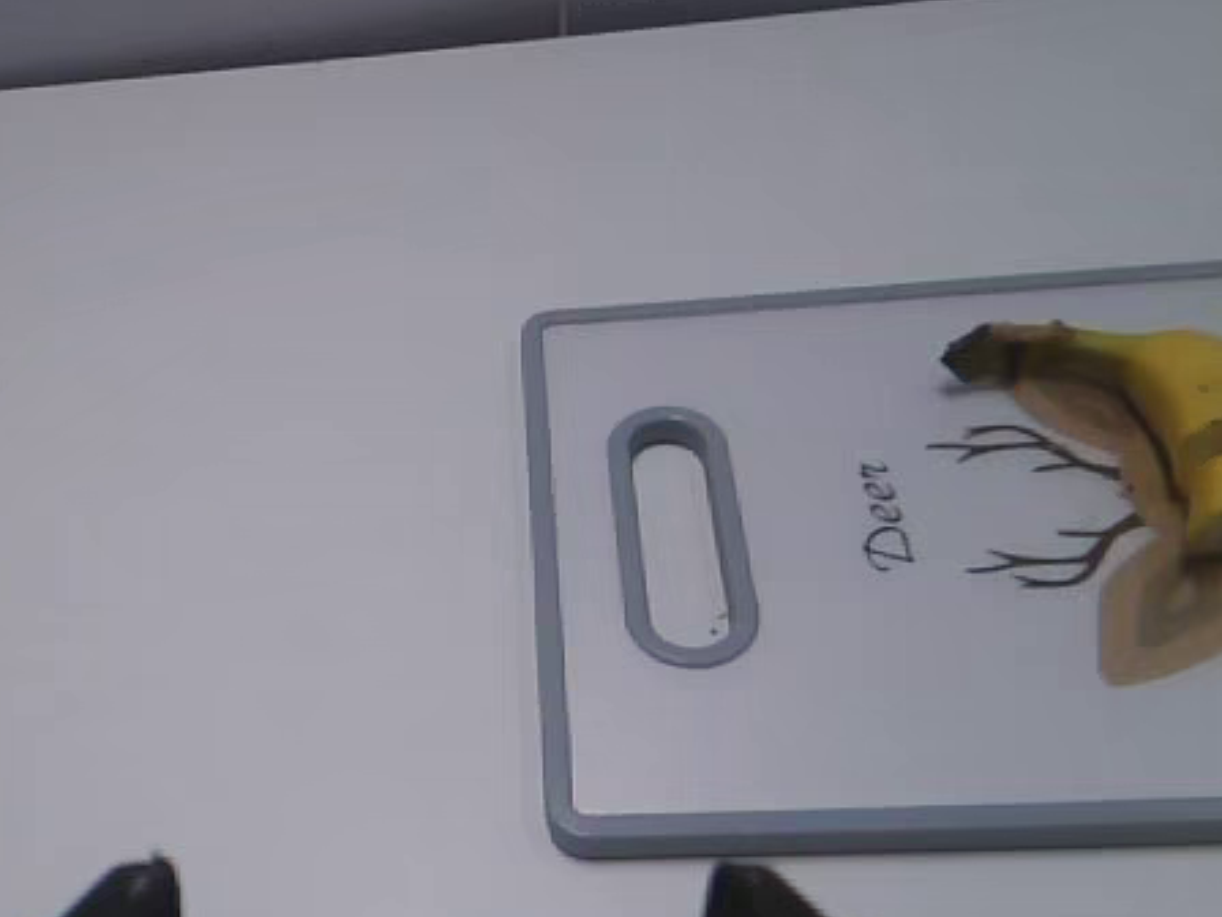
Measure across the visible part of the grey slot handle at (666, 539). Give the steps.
True size ≈ 4.0 cm
Edges: (619, 545), (743, 530)
Size in the image = √((743 − 619)² + (545 − 530)²) = 125 px
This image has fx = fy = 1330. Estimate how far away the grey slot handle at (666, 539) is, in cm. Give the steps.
Distance = focal length × true size / size in the image = 1330 × 4.0 / 125 = 42.6 cm
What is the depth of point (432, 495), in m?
0.46
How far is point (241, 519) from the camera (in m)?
0.47
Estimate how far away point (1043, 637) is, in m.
0.39
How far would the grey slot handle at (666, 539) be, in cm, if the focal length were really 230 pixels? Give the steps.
Distance = focal length × true size / size in the image = 230 × 4.0 / 125 = 7.4 cm
